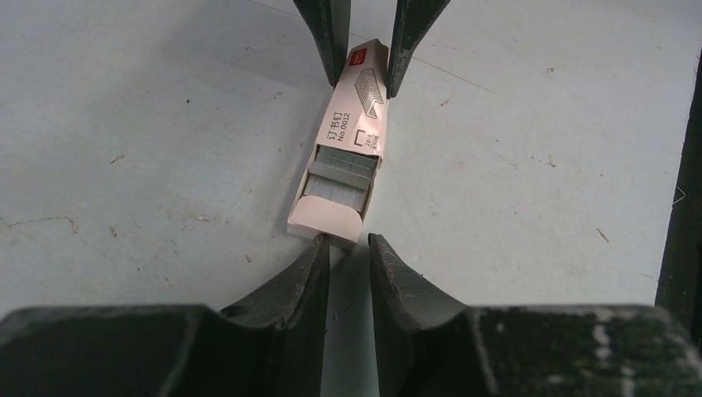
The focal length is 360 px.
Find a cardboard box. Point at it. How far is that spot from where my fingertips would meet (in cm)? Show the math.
Where the fingertips would meet: at (349, 242), depth ≈ 14.9 cm
Cardboard box: at (354, 121), depth ≈ 15.3 cm
Forward = object depth - fingertip depth = 15.3 - 14.9 = 0.4 cm
Right of the fingertips ≈ 0.2 cm
Down from the fingertips ≈ -5.1 cm
Straight-line distance = sqrt(forward^2 + right^2 + down^2) = sqrt(0.4^2 + 0.2^2 + (-5.1)^2) = 5.1 cm
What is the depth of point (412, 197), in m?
0.163
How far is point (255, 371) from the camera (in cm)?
4.8
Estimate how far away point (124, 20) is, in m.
0.206
